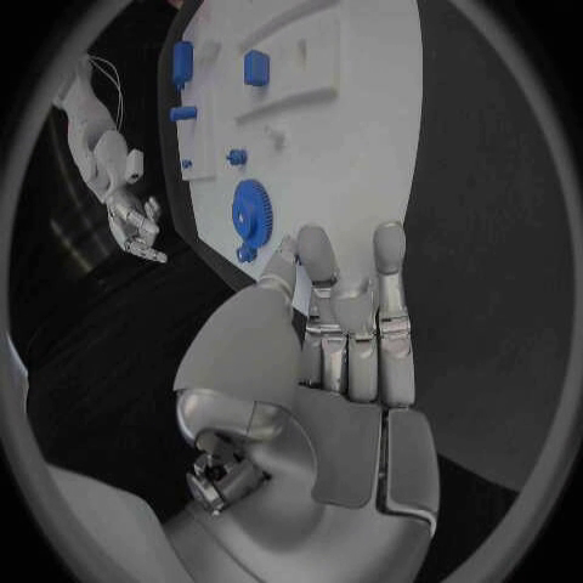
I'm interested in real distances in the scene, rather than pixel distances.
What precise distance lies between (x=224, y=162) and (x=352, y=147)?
0.17 metres

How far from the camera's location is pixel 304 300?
19.7 cm

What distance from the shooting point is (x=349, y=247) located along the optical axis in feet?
0.44

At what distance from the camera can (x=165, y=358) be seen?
1.926 ft

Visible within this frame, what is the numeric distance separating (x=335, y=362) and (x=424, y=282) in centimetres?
8.6

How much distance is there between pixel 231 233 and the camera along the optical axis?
0.816 ft

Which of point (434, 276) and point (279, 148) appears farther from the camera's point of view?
point (279, 148)

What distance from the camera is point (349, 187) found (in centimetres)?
11.3

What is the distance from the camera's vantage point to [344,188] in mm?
116

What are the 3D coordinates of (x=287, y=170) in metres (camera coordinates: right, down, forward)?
(-0.006, -0.090, 0.140)

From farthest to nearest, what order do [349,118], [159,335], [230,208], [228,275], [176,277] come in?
[176,277] > [159,335] > [228,275] > [230,208] > [349,118]

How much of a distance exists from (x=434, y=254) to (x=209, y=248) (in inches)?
14.70

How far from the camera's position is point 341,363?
8.9 cm

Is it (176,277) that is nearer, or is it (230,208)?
(230,208)

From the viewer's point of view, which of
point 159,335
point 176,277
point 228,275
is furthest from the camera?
point 176,277

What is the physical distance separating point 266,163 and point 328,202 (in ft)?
0.24

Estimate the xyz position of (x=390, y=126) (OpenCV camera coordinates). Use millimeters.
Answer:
(61, -84, 75)

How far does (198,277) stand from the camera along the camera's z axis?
992 millimetres

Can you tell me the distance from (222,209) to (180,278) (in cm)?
96.4

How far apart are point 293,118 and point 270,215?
0.269 feet

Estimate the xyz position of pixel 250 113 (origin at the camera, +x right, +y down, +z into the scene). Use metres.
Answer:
(-0.042, -0.142, 0.126)

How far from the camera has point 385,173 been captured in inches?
3.58
